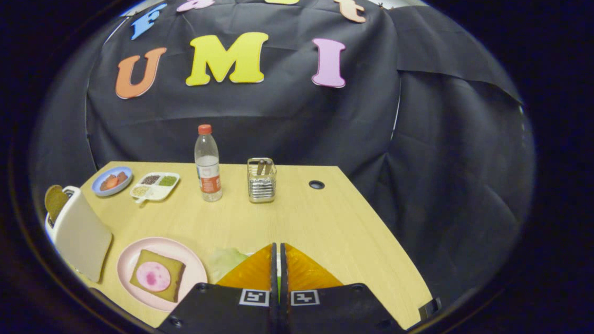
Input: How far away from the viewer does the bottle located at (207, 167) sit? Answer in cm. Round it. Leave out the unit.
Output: 38
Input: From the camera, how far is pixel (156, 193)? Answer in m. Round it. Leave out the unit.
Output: 0.38
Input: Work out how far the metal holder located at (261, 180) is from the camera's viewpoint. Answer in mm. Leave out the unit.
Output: 444
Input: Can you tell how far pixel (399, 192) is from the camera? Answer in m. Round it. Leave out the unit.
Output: 0.76
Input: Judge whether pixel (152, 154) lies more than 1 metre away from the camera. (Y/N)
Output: N
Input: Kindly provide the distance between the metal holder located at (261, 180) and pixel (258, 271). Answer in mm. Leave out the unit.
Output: 363
